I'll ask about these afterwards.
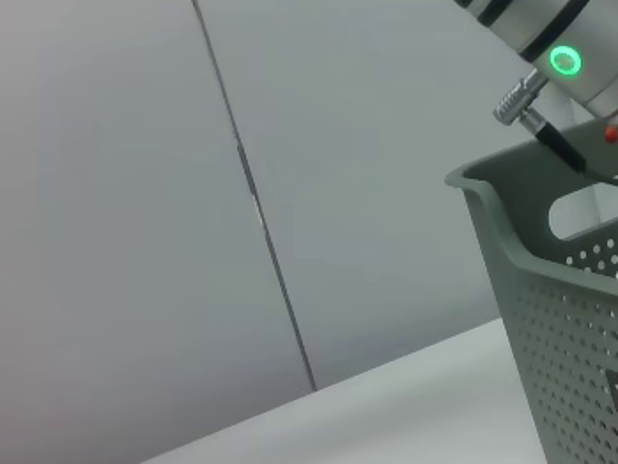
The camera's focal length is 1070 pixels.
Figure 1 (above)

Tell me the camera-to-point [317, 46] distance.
About 957 mm.

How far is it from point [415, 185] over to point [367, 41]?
That's roughly 140 mm.

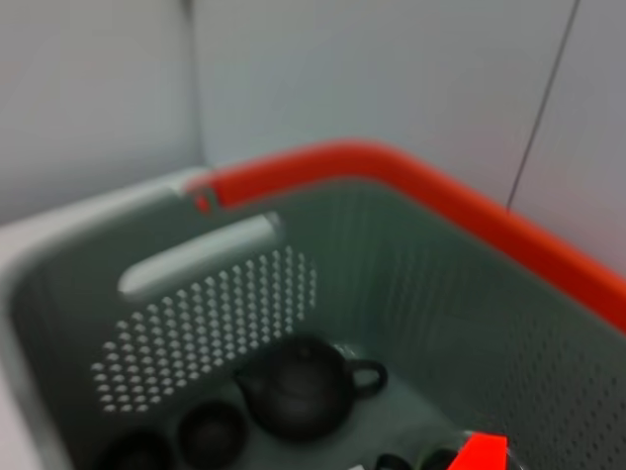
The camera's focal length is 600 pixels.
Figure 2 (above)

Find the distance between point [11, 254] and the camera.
About 303 mm.

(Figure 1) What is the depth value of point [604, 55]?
I'd estimate 467 mm.

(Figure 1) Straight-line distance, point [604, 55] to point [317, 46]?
Around 513 mm.

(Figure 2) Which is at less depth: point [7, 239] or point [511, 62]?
I'd say point [511, 62].

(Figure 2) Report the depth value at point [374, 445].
About 433 mm from the camera.

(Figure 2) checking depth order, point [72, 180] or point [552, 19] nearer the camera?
It's point [552, 19].

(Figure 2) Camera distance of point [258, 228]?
Roughly 435 mm.

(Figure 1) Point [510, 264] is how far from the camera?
About 530 mm from the camera.

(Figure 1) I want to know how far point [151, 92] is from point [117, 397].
I'd say 277 mm.

